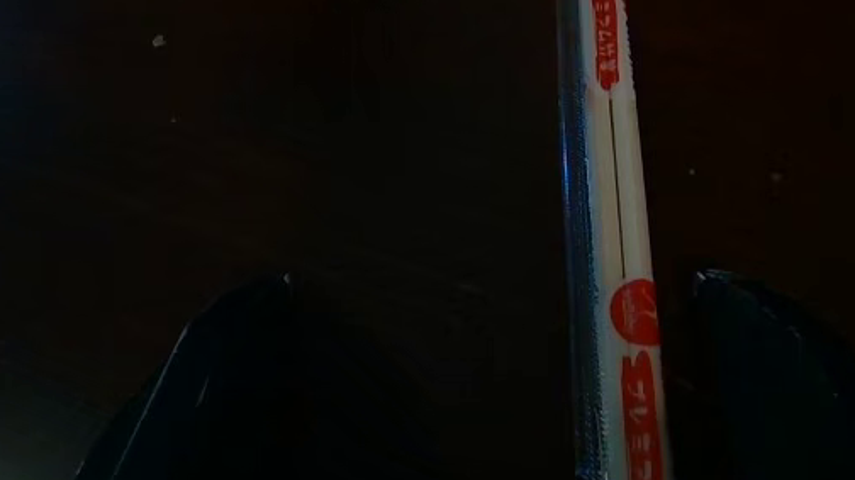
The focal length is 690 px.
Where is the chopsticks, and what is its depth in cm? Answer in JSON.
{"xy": [609, 221], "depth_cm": 10.2}
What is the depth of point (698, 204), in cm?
11.3
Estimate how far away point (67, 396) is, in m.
0.100
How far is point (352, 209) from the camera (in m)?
0.115
